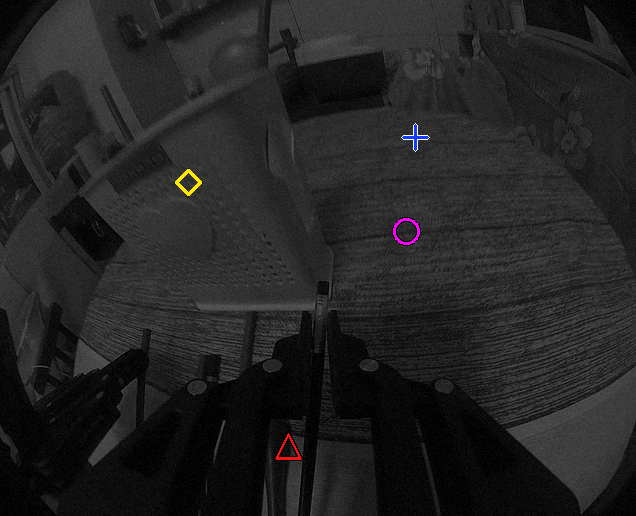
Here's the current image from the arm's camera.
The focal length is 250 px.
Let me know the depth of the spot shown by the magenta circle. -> ~20.3 centimetres.
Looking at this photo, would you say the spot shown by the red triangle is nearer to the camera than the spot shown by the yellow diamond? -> No.
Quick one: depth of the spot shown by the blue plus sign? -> ~30.7 centimetres.
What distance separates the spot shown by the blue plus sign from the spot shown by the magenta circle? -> ~19.6 centimetres.
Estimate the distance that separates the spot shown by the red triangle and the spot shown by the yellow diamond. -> ~16.2 centimetres.
